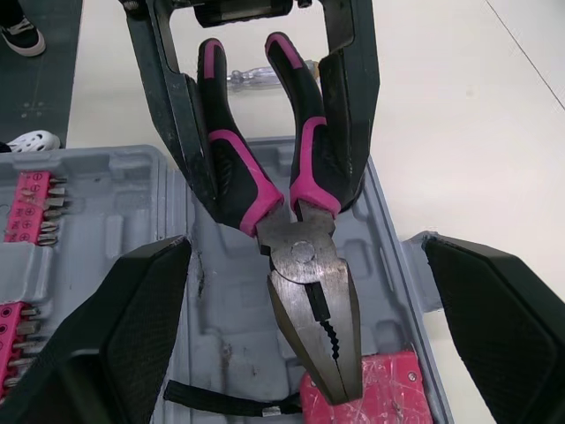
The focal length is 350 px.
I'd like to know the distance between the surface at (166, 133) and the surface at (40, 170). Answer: approx. 143 millimeters
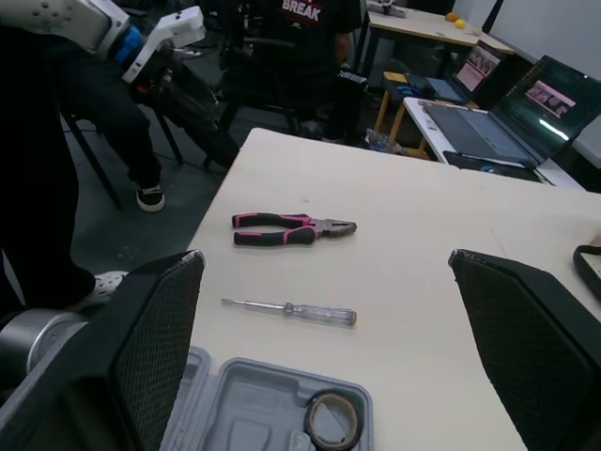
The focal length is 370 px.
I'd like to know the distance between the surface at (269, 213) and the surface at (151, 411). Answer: approx. 391 millimeters
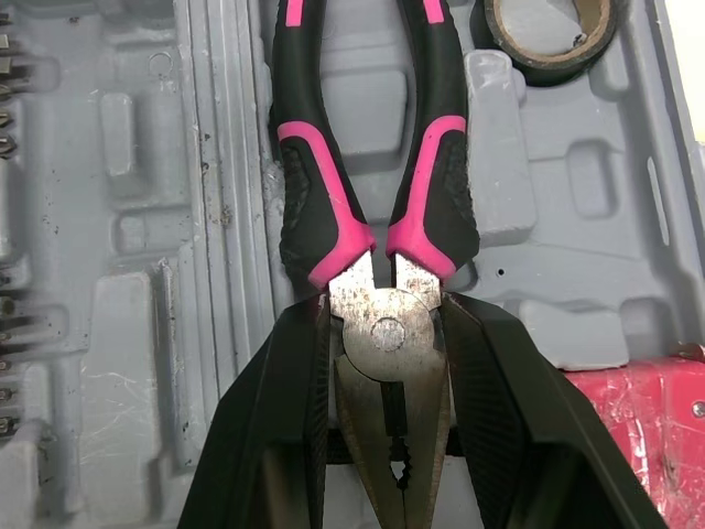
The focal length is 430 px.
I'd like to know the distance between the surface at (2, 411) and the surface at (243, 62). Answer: approx. 113 millimeters
